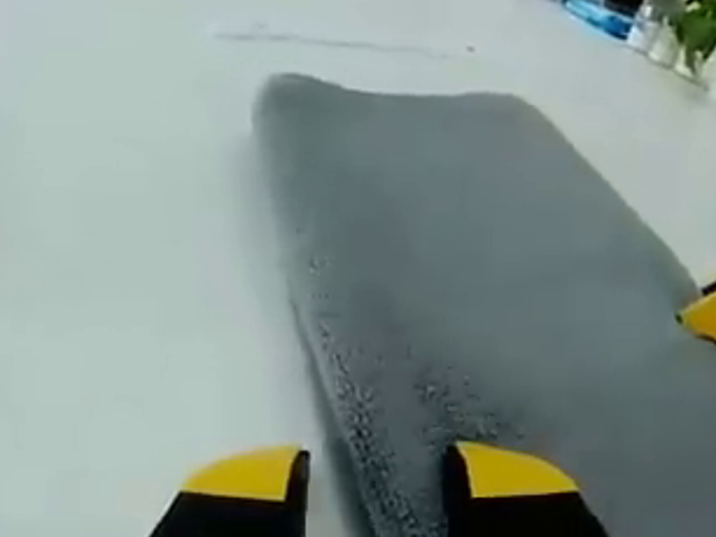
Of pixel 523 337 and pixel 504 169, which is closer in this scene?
pixel 523 337

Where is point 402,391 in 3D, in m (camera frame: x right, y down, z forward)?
(0.012, 0.034, 0.133)

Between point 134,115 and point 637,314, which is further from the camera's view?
point 134,115

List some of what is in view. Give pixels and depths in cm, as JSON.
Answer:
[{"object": "grey towel", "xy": [532, 288], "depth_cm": 17.2}]

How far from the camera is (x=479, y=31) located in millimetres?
489

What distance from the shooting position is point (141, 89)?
0.252 meters

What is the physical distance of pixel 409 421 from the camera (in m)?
0.128

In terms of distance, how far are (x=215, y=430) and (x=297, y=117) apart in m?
0.138

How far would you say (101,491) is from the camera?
0.353 ft

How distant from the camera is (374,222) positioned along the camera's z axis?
17.8 centimetres

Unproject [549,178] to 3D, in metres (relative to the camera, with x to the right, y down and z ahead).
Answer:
(0.095, -0.044, 0.230)

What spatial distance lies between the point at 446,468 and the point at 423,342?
0.138 feet

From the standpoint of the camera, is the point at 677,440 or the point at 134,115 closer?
the point at 677,440

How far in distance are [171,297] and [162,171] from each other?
0.240 feet

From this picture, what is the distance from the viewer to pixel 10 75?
0.238 meters

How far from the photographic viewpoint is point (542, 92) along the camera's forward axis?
387 mm

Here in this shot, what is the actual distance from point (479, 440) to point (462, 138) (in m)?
0.159

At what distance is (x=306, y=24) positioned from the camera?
0.381 meters
